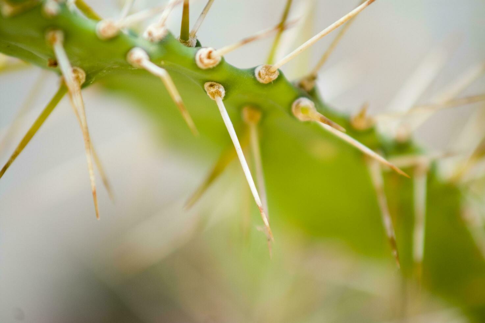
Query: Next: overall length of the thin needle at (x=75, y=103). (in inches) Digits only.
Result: 0.9
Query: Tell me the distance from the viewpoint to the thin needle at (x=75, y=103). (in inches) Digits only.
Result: 2.9
